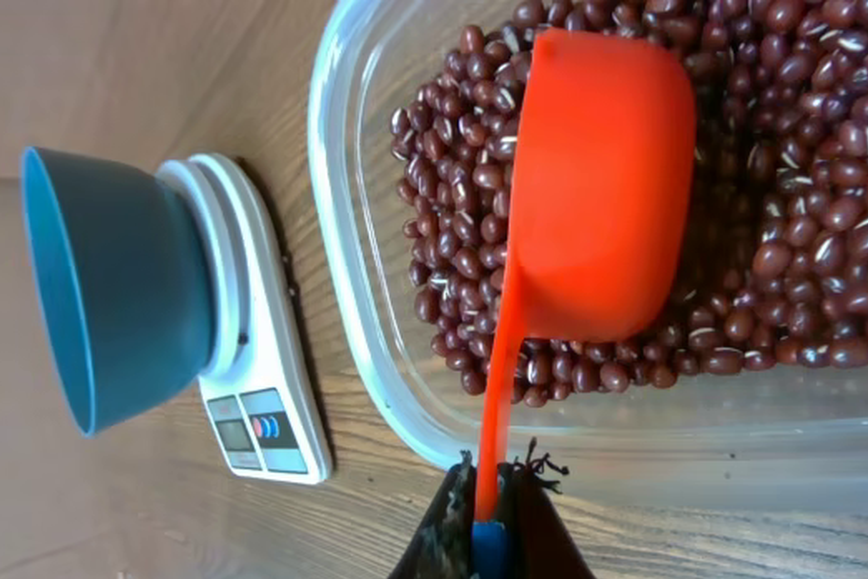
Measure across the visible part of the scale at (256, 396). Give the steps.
Real span ≈ 21.3 cm
Opposite edges: (199, 155), (279, 480)
Span in pixels = √((279 - 199)² + (480 - 155)²) = 335 px
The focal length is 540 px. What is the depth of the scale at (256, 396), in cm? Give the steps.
Distance = focal length × real span / span in pixels = 540 × 21.3 / 335 = 34.3 cm
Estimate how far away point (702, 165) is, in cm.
11.7
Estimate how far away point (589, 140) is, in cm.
9.5
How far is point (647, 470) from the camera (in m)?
0.17
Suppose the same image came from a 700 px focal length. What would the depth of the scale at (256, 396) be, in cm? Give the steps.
Distance = focal length × real span / span in pixels = 700 × 21.3 / 335 = 44.5 cm
